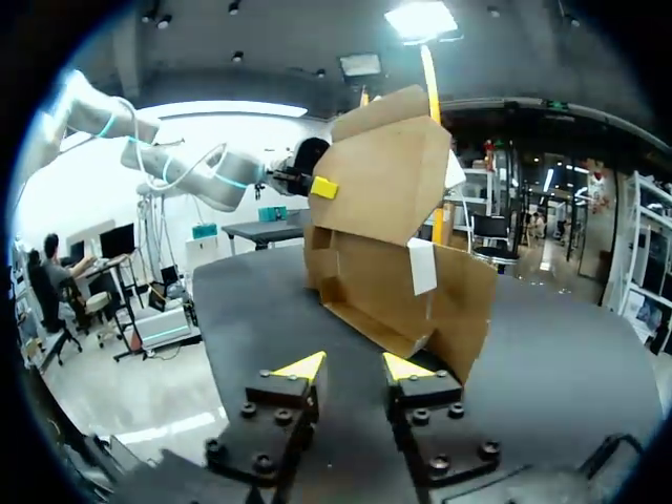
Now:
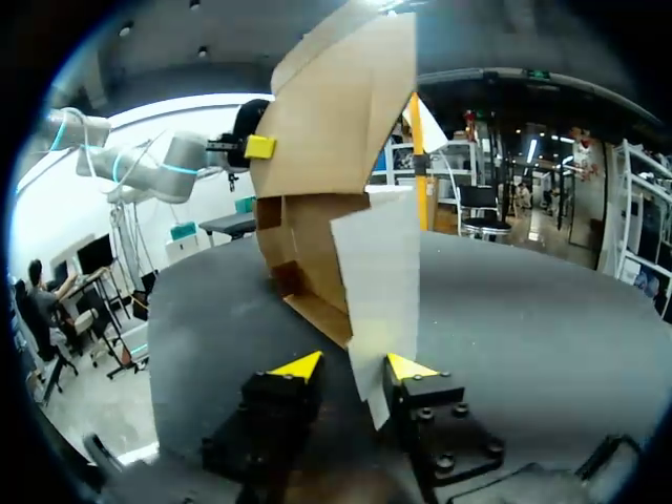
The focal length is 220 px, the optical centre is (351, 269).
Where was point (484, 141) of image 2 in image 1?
[502, 170]
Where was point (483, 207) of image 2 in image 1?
[495, 237]
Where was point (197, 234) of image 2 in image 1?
[218, 236]
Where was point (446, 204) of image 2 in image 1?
[460, 231]
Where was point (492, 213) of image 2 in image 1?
[503, 243]
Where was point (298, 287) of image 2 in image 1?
[336, 296]
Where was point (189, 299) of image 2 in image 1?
[236, 298]
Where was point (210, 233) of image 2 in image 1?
[232, 237]
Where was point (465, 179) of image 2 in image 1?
[481, 207]
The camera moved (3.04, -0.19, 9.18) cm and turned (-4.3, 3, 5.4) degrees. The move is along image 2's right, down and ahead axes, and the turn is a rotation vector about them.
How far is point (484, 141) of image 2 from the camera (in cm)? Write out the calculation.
Match in image 1: (502, 170)
Lens distortion: too large to triangulate
Depth ≈ 208.0 cm
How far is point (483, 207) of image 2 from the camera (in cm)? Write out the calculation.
Match in image 1: (495, 237)
Lens distortion: too large to triangulate
Depth ≈ 142.3 cm
